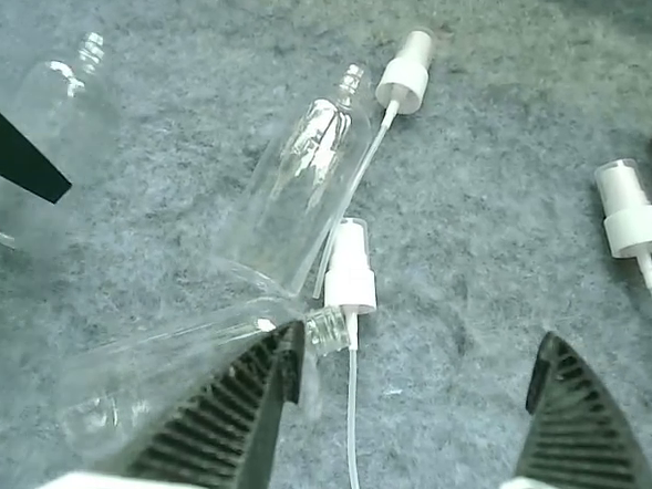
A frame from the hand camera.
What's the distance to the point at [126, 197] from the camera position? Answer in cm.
It's about 25.4 centimetres away.

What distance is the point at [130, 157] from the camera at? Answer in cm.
It's roughly 26.1 centimetres from the lens.

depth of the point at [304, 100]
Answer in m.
Somewhere near 0.262 metres.

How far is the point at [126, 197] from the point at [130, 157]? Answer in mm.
About 22 millimetres.

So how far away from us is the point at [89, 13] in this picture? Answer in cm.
The camera is 29.0 centimetres from the point at [89, 13].

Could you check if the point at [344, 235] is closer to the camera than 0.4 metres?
Yes

